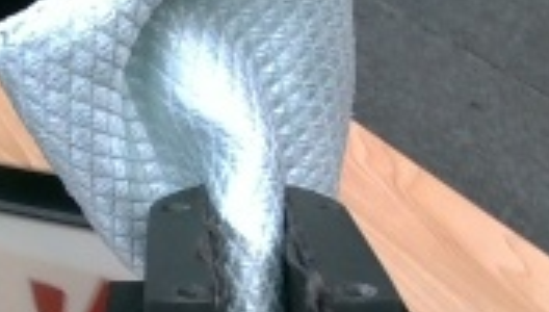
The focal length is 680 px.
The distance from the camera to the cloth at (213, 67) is 10 centimeters.
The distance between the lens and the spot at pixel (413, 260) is 44 centimeters.
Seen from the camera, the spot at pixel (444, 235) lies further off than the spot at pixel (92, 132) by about 35 centimeters.
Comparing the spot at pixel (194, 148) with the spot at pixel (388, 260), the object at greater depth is the spot at pixel (388, 260).
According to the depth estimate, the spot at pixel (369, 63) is 145 centimeters from the camera.
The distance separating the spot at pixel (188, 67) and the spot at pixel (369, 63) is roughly 138 centimeters.
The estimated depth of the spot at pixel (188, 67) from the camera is 10 centimeters.
